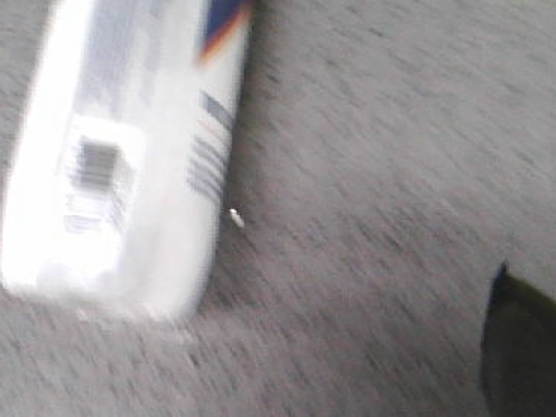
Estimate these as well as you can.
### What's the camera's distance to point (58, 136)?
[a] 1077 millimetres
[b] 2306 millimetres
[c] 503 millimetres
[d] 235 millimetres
d

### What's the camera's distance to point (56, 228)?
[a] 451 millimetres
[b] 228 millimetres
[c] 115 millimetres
b

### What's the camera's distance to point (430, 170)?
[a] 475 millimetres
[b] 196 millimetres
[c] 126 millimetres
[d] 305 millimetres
d

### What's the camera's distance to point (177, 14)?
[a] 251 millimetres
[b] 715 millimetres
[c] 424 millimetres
a

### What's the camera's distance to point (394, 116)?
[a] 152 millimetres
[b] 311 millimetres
b

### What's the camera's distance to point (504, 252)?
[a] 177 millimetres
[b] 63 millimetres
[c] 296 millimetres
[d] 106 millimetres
c

